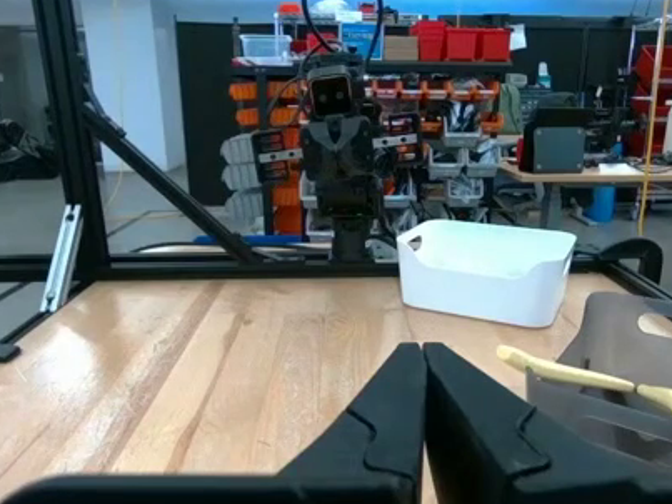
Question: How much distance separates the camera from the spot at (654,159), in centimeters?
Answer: 255.3 centimeters.

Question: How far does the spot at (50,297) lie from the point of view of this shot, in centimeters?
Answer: 67.6 centimeters.

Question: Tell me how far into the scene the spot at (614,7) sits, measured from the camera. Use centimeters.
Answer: 443.4 centimeters.

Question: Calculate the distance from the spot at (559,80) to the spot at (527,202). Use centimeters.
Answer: 160.6 centimeters.

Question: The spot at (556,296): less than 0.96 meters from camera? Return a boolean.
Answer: True

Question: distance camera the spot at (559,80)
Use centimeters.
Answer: 437.3 centimeters.

